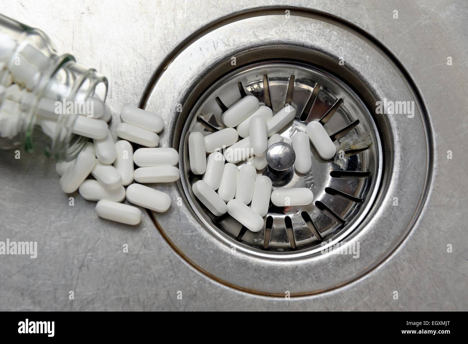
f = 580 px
depth at the sink drain near (337, 185): 237 mm.
the drain strainer near (324, 177) z distance from camera: 239 mm.
pixel (400, 195) depth value: 220 mm.
the pile of pill near (252, 151) depth (from camera): 235 mm.
